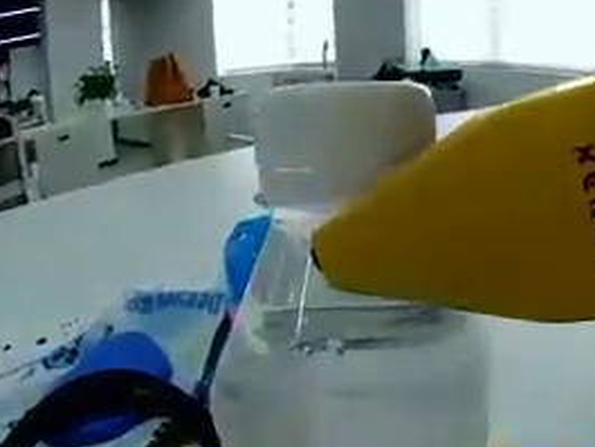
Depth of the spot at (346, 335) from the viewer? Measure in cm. 8 cm
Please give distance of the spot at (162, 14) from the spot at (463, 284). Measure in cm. 595 cm
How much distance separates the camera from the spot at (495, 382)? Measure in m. 0.26 m
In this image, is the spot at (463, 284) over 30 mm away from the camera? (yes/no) yes
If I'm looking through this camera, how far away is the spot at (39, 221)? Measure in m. 0.70 m
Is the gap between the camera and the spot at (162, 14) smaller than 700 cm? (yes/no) yes
